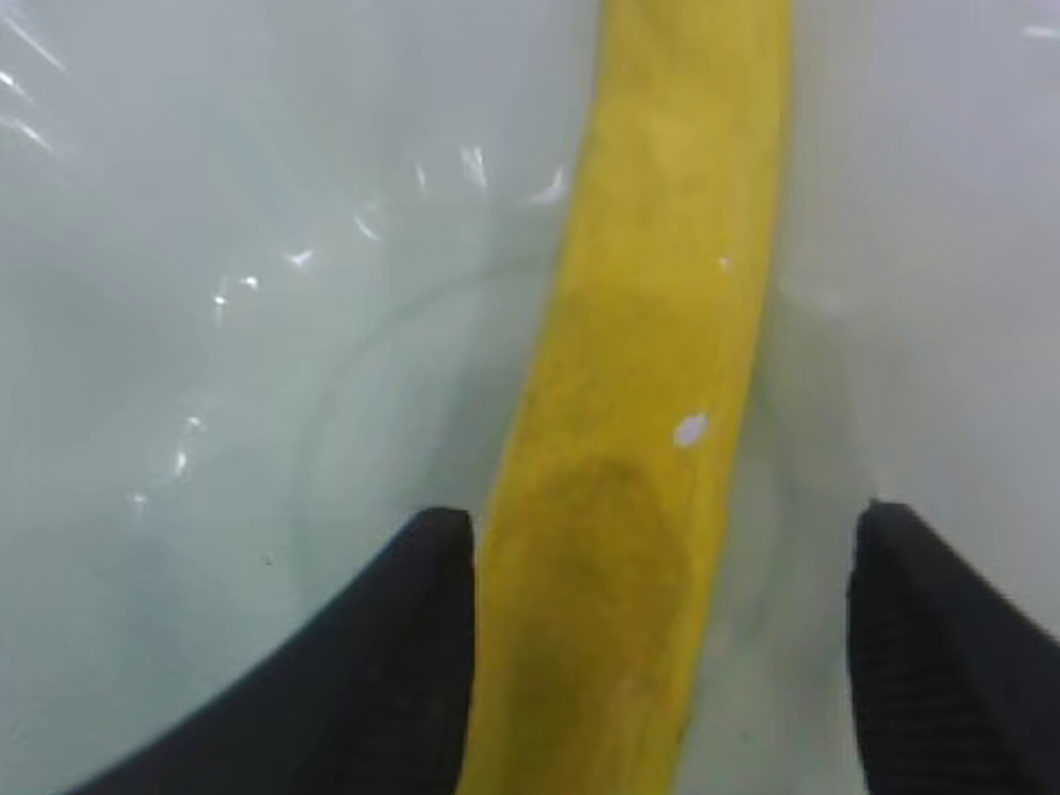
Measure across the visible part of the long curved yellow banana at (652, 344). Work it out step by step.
True size ≈ 3.5 cm
Endpoints: (542, 324), (753, 363)
Size in the image = √((753 - 542)² + (363 - 324)²) = 215 px
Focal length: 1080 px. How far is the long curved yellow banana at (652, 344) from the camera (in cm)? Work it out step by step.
Distance = focal length × true size / size in the image = 1080 × 3.5 / 215 = 17.6 cm
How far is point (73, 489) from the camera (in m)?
0.188
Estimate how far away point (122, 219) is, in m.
0.196
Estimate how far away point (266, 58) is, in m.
0.196
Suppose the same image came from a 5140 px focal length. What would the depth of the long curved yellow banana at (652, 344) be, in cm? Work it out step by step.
Distance = focal length × true size / size in the image = 5140 × 3.5 / 215 = 83.7 cm
